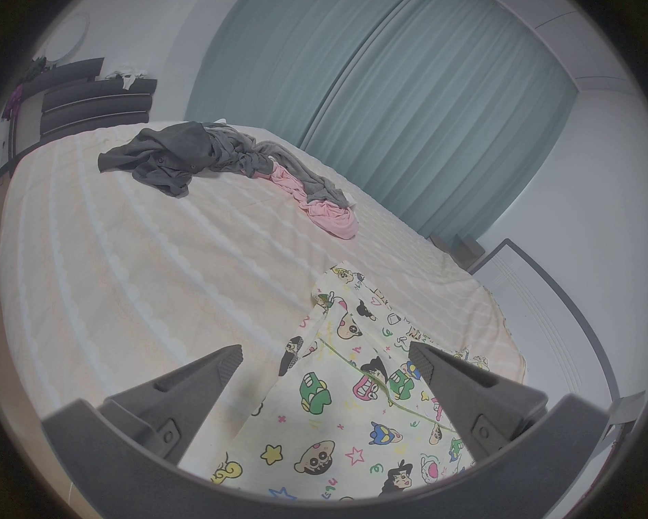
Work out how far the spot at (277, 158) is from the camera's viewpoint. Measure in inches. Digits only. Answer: 19.5
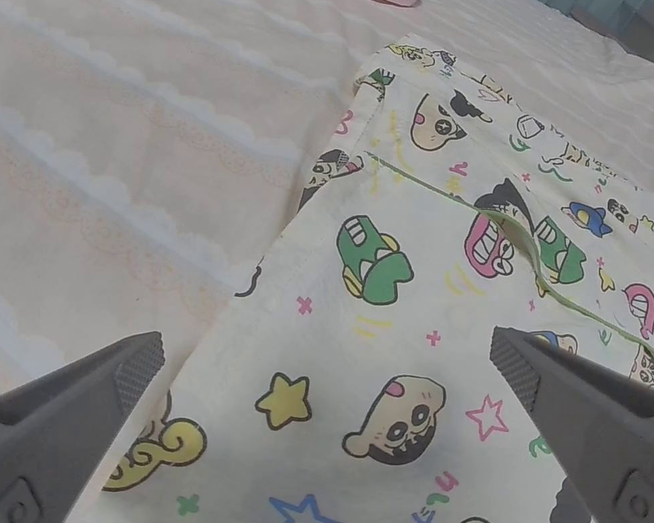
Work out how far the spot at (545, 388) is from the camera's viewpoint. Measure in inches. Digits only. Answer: 2.9
